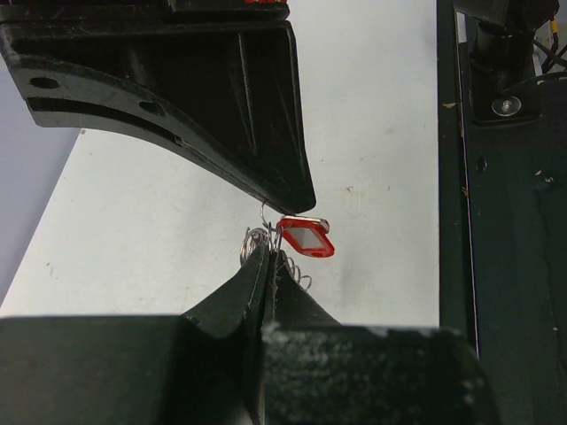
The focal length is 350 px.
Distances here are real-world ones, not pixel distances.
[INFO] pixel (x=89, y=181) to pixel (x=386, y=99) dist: 22 inches.
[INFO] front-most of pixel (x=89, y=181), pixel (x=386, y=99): Pixel (x=386, y=99).
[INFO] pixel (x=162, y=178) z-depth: 23 inches.
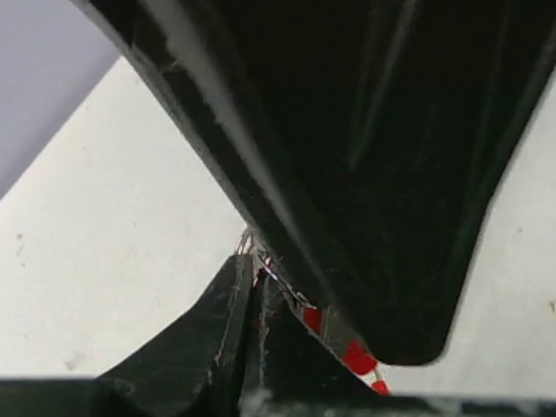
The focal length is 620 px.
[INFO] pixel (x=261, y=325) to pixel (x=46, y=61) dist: 28 inches.
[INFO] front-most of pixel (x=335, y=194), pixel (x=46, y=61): Pixel (x=335, y=194).
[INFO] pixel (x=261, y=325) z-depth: 4 inches.
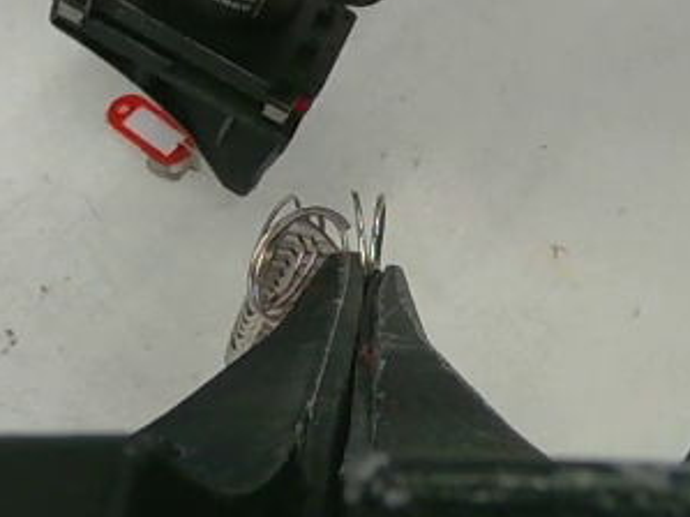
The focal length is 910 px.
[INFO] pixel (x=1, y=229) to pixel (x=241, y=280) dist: 4 inches.
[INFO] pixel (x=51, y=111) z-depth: 18 inches.
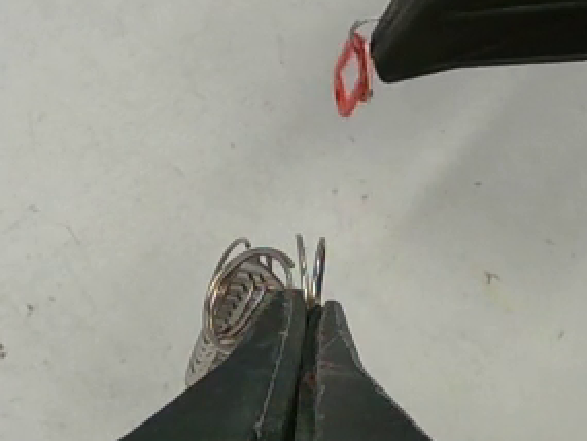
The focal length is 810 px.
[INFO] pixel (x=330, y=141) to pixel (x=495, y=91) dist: 5 inches.
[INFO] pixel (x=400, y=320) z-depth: 17 inches.
